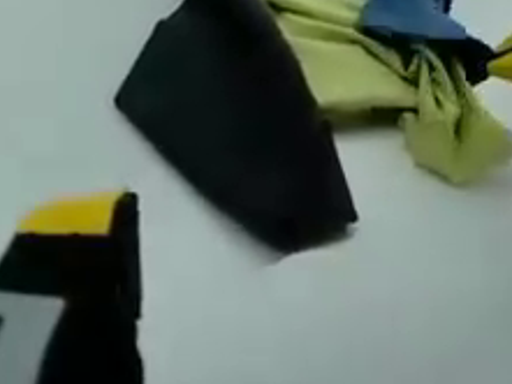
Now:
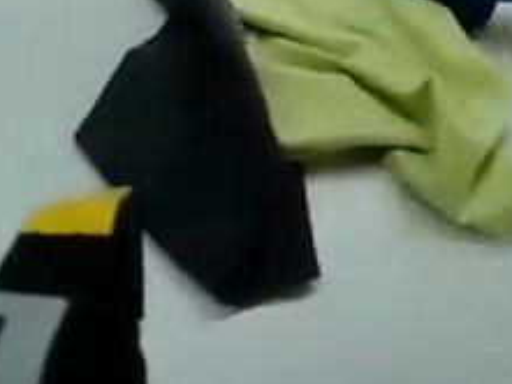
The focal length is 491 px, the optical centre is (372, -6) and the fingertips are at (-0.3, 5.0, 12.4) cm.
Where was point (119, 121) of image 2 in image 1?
[157, 85]
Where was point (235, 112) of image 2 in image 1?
[269, 76]
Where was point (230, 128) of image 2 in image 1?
[265, 91]
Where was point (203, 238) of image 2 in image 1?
[246, 190]
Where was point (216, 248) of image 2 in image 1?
[262, 198]
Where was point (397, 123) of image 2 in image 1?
[406, 88]
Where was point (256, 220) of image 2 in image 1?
[294, 173]
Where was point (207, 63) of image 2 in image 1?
[235, 33]
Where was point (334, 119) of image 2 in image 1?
[353, 83]
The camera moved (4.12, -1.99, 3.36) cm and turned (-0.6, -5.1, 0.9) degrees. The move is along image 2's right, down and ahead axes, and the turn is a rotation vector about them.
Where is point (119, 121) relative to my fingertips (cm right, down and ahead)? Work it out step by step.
Same point in image 1: (157, 85)
Lens distortion: too large to triangulate
Depth by eye ≈ 24.8 cm
Right of the camera ≈ -14.6 cm
Down from the camera ≈ 7.3 cm
Offset = (right, down, depth) - fingertips = (-14.6, 7.3, 24.8) - (-0.3, 5.0, 12.4) = (-14.3, 2.3, 12.4) cm
If I closed now, would that point be between the fingertips? no
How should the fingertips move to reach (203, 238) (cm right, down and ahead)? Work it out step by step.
Same point in image 1: (246, 190)
Lens distortion: too large to triangulate
Depth by eye ≈ 20.7 cm
Right of the camera ≈ -8.3 cm
Down from the camera ≈ 11.9 cm
Offset = (right, down, depth) - fingertips = (-8.3, 11.9, 20.7) - (-0.3, 5.0, 12.4) = (-8.0, 6.9, 8.3) cm
If I closed now, would that point be between the fingertips? no
